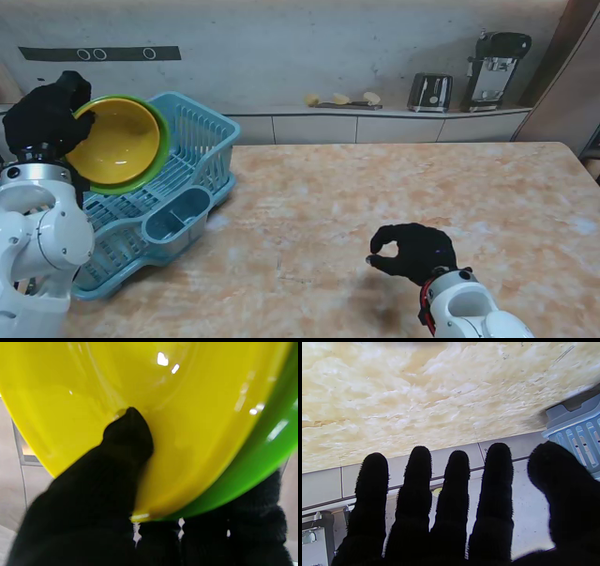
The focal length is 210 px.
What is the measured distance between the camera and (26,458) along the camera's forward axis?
525mm

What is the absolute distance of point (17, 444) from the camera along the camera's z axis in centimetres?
51.2

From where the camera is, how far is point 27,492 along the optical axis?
0.56 m

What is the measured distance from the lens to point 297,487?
530mm

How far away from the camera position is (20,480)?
550 mm

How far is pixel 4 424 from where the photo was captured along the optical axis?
49.2 cm

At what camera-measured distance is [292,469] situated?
0.51 meters

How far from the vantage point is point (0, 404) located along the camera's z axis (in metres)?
0.47
